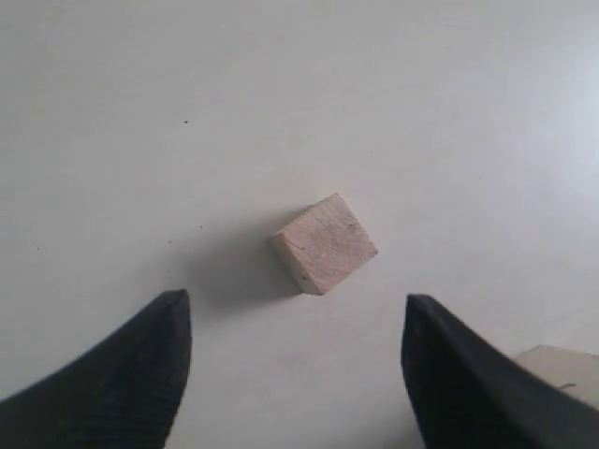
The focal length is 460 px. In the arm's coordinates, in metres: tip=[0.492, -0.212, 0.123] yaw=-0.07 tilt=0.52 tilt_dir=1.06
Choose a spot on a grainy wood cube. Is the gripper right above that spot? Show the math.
Grainy wood cube: at (325, 243)
Going straight down, the gripper lands at: (238, 287)
Offset right in the image ~ 0.039 m
Offset up in the image ~ 0.024 m
Image right, in the arm's axes = (cos(yaw), sin(yaw)) = (cos(-0.07), sin(-0.07)) = (0.998, -0.070)
Image up, in the arm's axes = (-sin(yaw), cos(yaw)) = (0.070, 0.998)
Move = offset right * image right + offset up * image up = 0.039 * (0.998, -0.070) + 0.024 * (0.070, 0.998) = (0.041, 0.021) m
Target = tip + move = (0.492, -0.212) + (0.041, 0.021) = (0.533, -0.191) m
Length of the move = sqrt(0.041**2 + 0.021**2) = 0.046 m
Lined up (within 0.02 m)? 0.046 >= 0.02, so no
